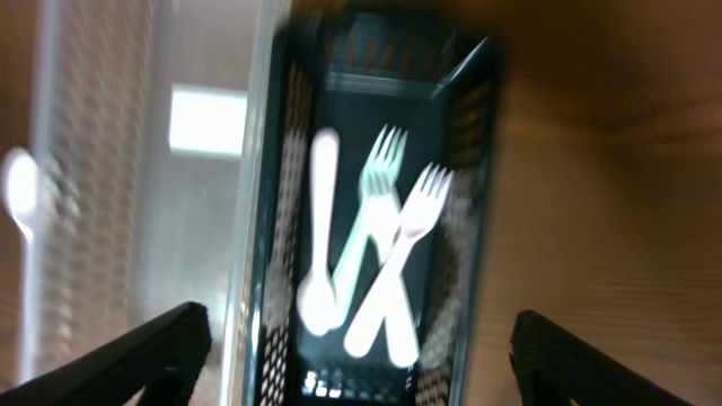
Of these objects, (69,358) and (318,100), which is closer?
(318,100)

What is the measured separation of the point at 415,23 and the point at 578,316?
258 mm

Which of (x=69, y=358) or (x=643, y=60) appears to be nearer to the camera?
(x=643, y=60)

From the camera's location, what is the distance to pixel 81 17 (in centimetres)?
28.5

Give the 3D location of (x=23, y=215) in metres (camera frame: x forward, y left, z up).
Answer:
(0.290, 0.267, -0.012)

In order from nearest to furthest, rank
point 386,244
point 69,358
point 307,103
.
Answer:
point 307,103 → point 386,244 → point 69,358

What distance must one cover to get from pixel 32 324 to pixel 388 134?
334 millimetres

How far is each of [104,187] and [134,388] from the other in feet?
0.930

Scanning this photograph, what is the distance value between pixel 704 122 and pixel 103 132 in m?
0.472

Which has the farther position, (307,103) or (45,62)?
(45,62)

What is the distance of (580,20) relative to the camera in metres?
0.277

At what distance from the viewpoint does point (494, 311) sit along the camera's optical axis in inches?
11.59

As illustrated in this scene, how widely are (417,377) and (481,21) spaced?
0.280 metres

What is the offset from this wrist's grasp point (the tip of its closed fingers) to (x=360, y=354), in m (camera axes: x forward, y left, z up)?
(0.196, -0.002, -0.087)

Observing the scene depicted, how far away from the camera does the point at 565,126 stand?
0.929 feet

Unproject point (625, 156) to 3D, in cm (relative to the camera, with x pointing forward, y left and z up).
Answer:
(28.4, -21.0, 3.5)

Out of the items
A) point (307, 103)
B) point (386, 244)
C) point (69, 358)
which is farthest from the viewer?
point (69, 358)

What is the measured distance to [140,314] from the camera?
0.301m

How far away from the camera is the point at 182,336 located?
0.084 meters

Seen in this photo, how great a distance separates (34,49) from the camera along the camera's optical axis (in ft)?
0.943

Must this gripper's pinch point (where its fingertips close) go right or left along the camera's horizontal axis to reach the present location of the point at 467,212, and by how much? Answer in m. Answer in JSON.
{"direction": "right", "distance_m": 0.068}

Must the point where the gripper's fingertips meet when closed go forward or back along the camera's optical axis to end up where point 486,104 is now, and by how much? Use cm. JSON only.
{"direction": "forward", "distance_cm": 11.6}

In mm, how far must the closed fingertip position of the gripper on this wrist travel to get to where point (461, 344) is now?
139

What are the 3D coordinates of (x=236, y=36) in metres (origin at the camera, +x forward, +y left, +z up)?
(0.282, 0.094, 0.128)

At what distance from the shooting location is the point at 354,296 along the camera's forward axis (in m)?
0.289

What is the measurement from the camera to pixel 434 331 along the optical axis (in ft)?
0.845

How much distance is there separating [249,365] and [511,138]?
0.245 meters
